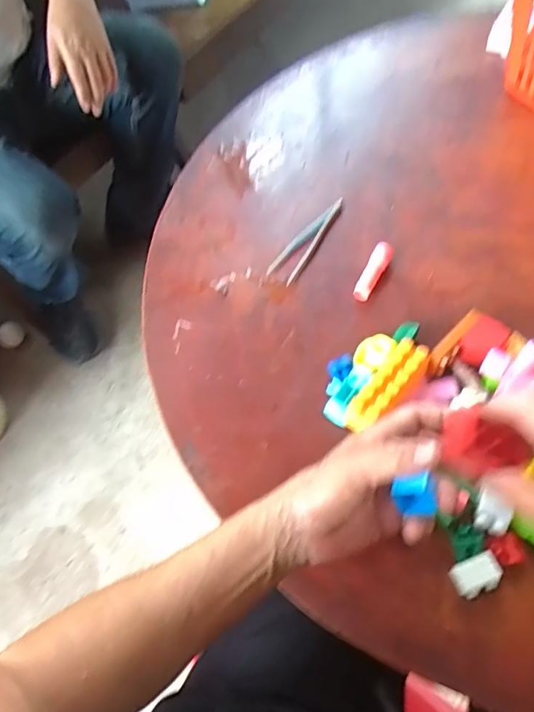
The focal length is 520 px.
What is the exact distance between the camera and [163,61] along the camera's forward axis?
0.938m

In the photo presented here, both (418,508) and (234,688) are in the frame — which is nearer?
(418,508)

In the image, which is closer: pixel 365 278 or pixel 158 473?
pixel 365 278

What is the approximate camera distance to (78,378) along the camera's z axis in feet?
3.885

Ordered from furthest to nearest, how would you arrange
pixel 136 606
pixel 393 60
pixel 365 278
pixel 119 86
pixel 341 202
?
pixel 119 86
pixel 393 60
pixel 341 202
pixel 365 278
pixel 136 606

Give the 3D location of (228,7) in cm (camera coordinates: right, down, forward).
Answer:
(-10.8, -97.3, 142.9)

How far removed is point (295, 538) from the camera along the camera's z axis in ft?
1.058

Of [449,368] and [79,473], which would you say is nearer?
[449,368]

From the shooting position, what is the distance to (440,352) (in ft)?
1.462

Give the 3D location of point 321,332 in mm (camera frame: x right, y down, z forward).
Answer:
(55, -23, 520)

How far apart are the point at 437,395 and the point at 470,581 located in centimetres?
14.8

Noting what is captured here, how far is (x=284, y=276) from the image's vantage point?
21.83 inches

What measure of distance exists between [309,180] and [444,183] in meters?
0.154

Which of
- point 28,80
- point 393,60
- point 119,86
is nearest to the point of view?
point 393,60

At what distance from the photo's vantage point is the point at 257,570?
32.4 cm

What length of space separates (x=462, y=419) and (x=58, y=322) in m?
1.050

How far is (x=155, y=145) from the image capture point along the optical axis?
1017mm

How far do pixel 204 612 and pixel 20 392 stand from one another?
1.041 m

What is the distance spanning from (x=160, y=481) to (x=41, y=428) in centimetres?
31.7

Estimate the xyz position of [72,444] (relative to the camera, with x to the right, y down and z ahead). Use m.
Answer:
(-0.421, 0.192, 1.117)

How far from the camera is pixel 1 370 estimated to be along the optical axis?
118.7 cm

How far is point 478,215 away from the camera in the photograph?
557 mm

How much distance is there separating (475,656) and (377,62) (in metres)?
0.709
